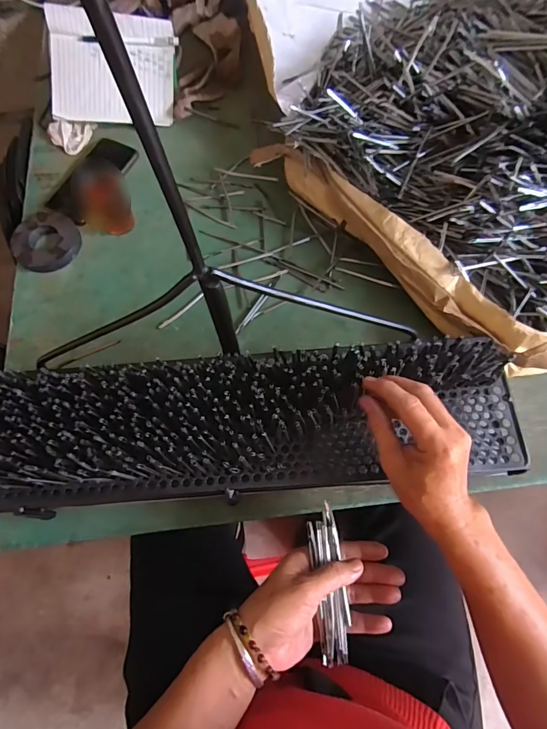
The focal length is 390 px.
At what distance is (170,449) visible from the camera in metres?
0.356

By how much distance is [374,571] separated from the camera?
36.2 centimetres

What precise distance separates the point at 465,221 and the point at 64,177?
61.8cm

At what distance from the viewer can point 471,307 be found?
0.480 metres

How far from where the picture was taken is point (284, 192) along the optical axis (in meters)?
0.625

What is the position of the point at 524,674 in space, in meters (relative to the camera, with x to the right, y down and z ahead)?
(0.184, 0.229, 0.294)

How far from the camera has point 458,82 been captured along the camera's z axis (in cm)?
50.9

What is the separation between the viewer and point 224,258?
579mm

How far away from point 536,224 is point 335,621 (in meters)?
0.486

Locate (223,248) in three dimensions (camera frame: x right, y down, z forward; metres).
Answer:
(-0.075, -0.173, 0.588)

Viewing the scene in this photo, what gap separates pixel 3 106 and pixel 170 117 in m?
0.768

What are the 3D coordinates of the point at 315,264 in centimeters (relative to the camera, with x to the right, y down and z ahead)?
(6.0, -14.4, 57.2)

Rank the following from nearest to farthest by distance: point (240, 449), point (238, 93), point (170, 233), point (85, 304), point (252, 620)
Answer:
point (252, 620) < point (240, 449) < point (85, 304) < point (170, 233) < point (238, 93)

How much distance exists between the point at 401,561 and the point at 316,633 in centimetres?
18.9

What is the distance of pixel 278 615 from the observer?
0.309 metres

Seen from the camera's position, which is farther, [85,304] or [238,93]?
[238,93]

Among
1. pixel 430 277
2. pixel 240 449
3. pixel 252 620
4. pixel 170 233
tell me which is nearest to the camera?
pixel 252 620

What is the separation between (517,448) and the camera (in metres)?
0.402

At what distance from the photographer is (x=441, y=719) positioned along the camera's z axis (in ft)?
1.245

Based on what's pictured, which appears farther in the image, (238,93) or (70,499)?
(238,93)

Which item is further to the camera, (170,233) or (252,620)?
(170,233)

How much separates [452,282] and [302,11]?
592mm

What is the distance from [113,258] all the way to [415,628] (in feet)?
2.047
